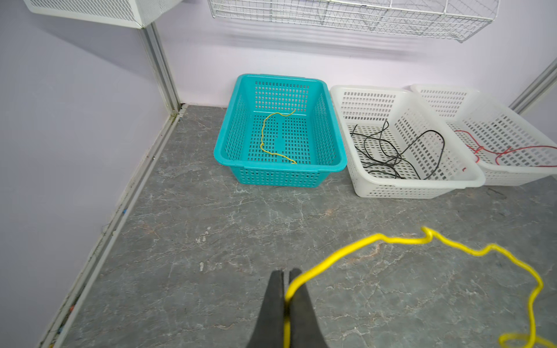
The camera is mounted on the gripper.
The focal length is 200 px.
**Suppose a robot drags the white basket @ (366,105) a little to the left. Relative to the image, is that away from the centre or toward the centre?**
Toward the centre

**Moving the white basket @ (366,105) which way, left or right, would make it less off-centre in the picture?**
Left

